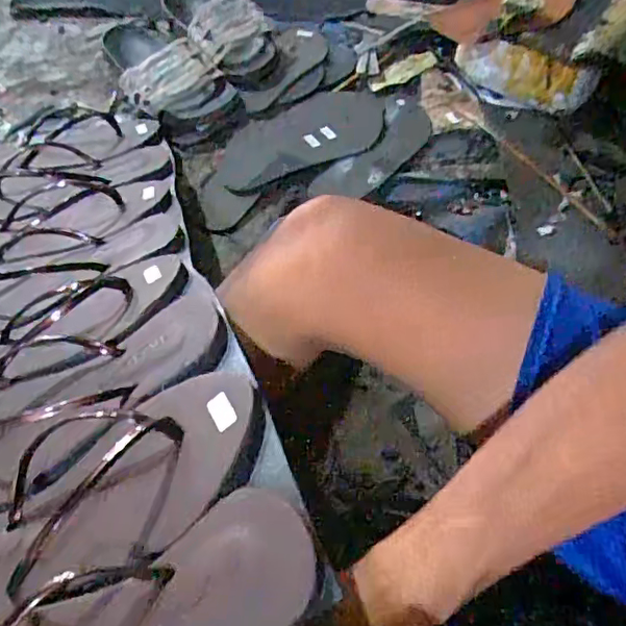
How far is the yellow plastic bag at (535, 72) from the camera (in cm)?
83.2
